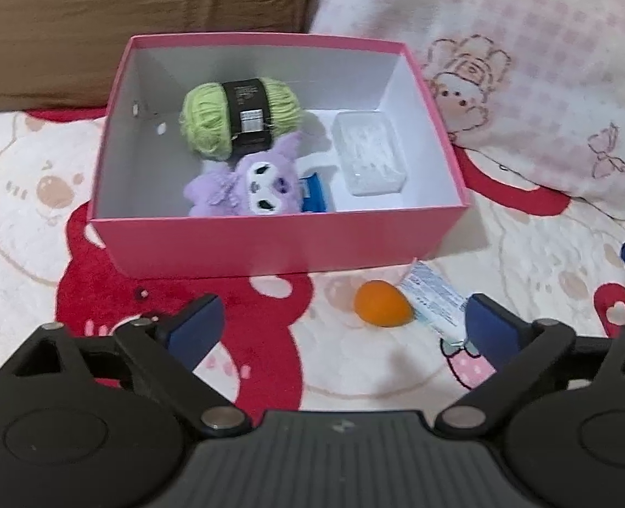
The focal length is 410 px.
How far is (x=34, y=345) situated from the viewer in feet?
0.26

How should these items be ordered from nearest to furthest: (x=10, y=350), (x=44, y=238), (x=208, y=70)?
(x=10, y=350) → (x=44, y=238) → (x=208, y=70)

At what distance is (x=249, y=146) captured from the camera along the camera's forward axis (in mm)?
374

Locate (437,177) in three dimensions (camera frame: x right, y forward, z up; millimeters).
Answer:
(109, 341, 66)

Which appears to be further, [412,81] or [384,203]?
[384,203]

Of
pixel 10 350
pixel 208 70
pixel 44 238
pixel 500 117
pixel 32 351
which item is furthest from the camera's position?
pixel 500 117

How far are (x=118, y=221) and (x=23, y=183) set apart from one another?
0.22m

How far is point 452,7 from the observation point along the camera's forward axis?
352mm

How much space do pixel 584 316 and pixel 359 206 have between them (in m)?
0.28

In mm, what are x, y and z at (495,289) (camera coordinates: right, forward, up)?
(183, 383, -40)

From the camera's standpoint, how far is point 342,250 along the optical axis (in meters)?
0.33

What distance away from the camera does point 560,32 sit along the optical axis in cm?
33.5

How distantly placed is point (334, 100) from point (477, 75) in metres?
0.17

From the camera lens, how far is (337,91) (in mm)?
427

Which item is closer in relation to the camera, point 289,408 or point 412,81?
point 289,408

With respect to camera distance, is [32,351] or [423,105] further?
[423,105]

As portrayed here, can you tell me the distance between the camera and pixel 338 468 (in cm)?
5.2

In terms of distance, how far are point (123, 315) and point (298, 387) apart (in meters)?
0.16

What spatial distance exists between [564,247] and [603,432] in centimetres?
44.5

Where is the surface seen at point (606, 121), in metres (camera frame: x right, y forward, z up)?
(0.350, 0.377, 0.149)

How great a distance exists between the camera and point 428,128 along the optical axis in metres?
0.35

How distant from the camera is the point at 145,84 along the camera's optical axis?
372 millimetres

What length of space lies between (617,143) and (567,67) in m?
0.12
